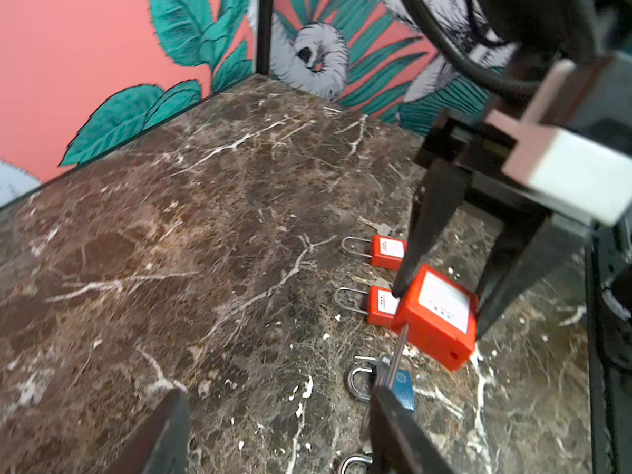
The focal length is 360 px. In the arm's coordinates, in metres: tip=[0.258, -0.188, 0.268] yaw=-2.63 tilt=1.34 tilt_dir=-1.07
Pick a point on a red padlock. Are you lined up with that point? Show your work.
Red padlock: pixel (436, 317)
Spot straight below the gripper: below the image
Error right in the image ≈ 0.090 m
Error up in the image ≈ 0.066 m
Image right, in the arm's axes = (cos(yaw), sin(yaw)) = (cos(-2.63), sin(-2.63)) = (-0.872, -0.490)
Image up, in the arm's axes = (-sin(yaw), cos(yaw)) = (0.490, -0.872)
Move = error right × image right + error up × image up = 0.090 × (-0.872, -0.490) + 0.066 × (0.490, -0.872) = (-0.046, -0.102) m
Target = tip + move = (0.258, -0.188) + (-0.046, -0.102) = (0.212, -0.290) m
Length of the move = √((-0.046)² + (-0.102)²) = 0.112 m
Lined up (within 0.02 m)? 0.112 ≥ 0.02, so no
